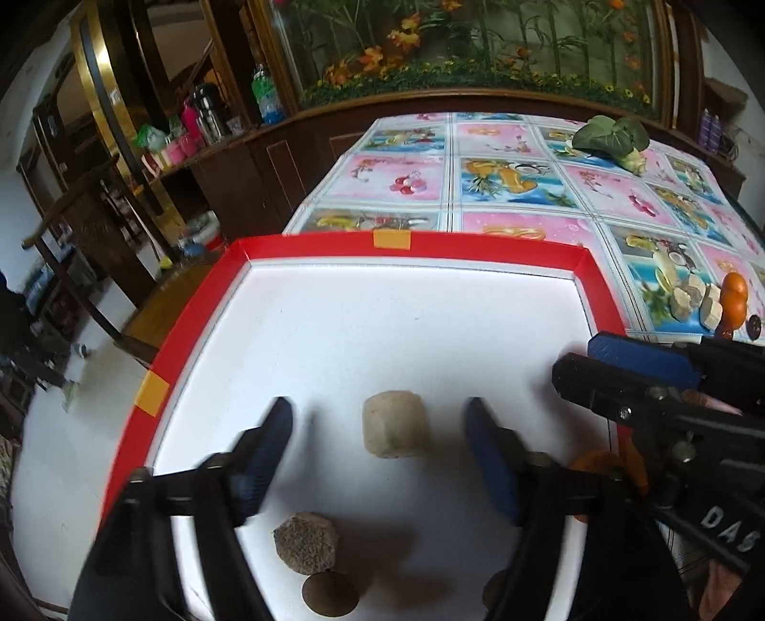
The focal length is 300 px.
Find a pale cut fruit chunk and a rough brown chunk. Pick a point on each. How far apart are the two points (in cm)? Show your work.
Pale cut fruit chunk: at (393, 424), depth ≈ 10.4 cm
Rough brown chunk: at (306, 542), depth ≈ 8.5 cm
Difference in the image plane ≈ 5.4 cm
Depth difference = 10.4 − 8.5 = 1.9 cm
Distance = √(difference in the image plane² + depth difference²) = √(5.4² + 1.9²) = 5.7 cm
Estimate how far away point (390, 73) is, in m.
0.870
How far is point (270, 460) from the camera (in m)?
0.087
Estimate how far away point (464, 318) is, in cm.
16.0
